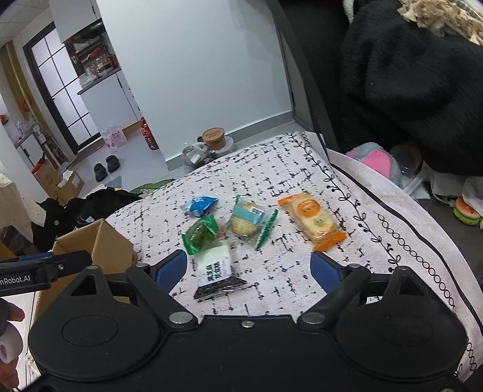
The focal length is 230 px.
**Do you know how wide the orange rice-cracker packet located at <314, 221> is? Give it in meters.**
approximately 0.041 m

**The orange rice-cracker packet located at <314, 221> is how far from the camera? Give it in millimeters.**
approximately 284 mm

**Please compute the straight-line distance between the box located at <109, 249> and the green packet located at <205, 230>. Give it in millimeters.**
approximately 156 mm

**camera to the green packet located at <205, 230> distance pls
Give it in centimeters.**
approximately 30.3 cm

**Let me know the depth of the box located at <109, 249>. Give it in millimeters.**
approximately 289 mm

